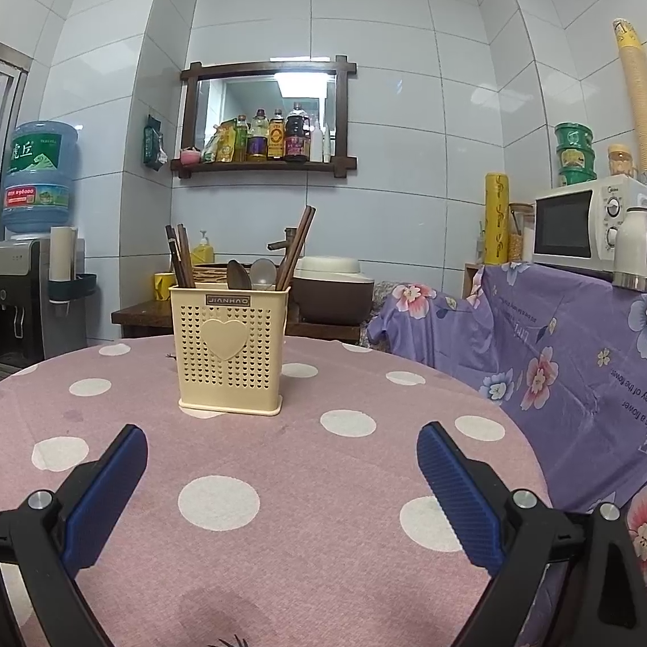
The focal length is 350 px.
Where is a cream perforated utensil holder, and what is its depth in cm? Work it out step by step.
Location: (230, 334)
Edges: (175, 348), (282, 353)
Size in the image = sqrt((282 - 175)^2 + (353 - 348)^2) = 107 px
Physical size ≈ 13.2 cm
Depth = focal length * physical size / size in the image = 350 * 13.2 / 107 = 43.2 cm
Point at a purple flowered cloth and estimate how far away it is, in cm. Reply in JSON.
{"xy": [555, 347], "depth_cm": 63.3}
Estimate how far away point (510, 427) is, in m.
0.378
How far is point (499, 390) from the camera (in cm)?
86.8
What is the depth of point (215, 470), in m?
0.307
